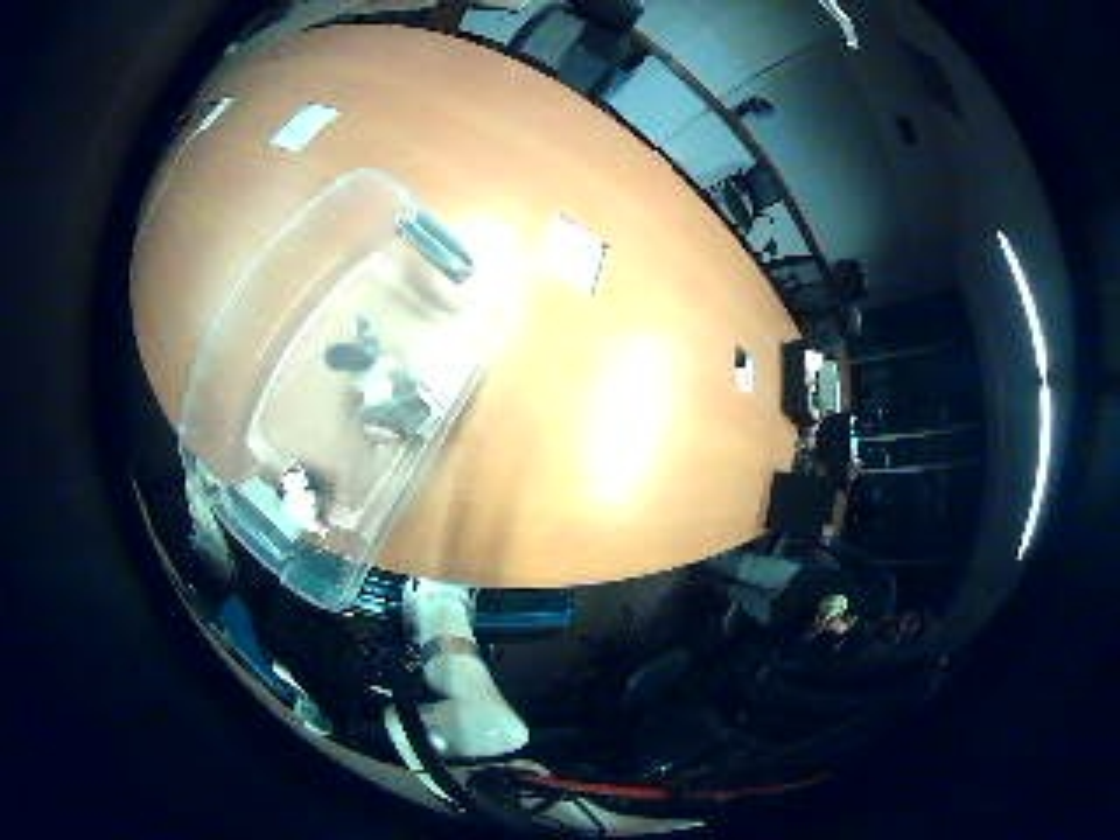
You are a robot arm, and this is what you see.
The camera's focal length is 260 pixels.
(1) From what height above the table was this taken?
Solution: 462 mm
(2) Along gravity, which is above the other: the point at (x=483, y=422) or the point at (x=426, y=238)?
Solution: the point at (x=426, y=238)
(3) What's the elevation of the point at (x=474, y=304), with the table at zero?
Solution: 26 mm
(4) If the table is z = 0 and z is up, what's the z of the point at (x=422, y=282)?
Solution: 16 mm
